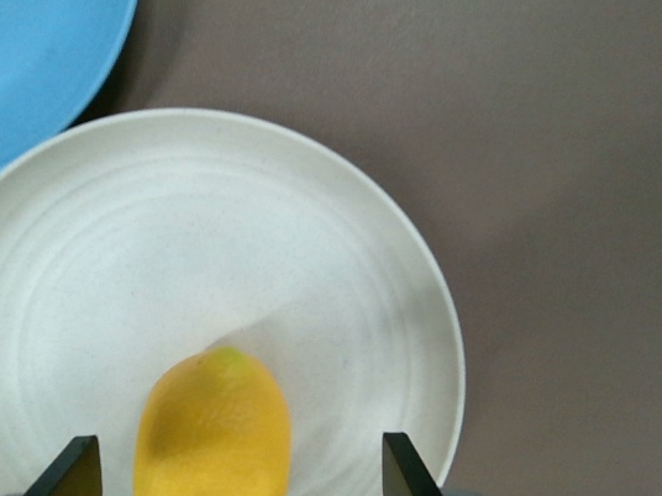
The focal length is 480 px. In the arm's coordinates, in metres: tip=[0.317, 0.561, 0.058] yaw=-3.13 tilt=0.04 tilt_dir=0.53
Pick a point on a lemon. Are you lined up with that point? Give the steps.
Lemon: at (213, 458)
Spot straight below the gripper: (242, 442)
Error right in the picture ≈ -0.009 m
Error up in the picture ≈ -0.003 m
Picture right, in the arm's axes = (cos(yaw), sin(yaw)) = (cos(-3.13), sin(-3.13)) = (-1.000, -0.012)
Picture up, in the arm's axes = (-sin(yaw), cos(yaw)) = (0.012, -1.000)
Move = error right × picture right + error up × picture up = -0.009 × (-1.000, -0.012) + (-0.003) × (0.012, -1.000) = (0.009, 0.003) m
Goal = tip + move = (0.317, 0.561) + (0.009, 0.003) = (0.326, 0.564) m
Length of the move = √(0.009² + 0.003²) = 0.009 m
Lined up (within 0.02 m)? 0.009 < 0.02, so yes
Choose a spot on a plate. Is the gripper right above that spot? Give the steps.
Plate: at (122, 279)
Spot straight below the gripper: (242, 442)
Error right in the picture ≈ -0.052 m
Error up in the picture ≈ 0.051 m
Picture right, in the arm's axes = (cos(yaw), sin(yaw)) = (cos(-3.13), sin(-3.13)) = (-1.000, -0.012)
Picture up, in the arm's axes = (-sin(yaw), cos(yaw)) = (0.012, -1.000)
Move = error right × picture right + error up × picture up = -0.052 × (-1.000, -0.012) + 0.051 × (0.012, -1.000) = (0.053, -0.050) m
Goal = tip + move = (0.317, 0.561) + (0.053, -0.050) = (0.370, 0.511) m
Length of the move = √(0.053² + (-0.050)²) = 0.073 m
Lined up (within 0.02 m)? 0.073 ≥ 0.02, so no
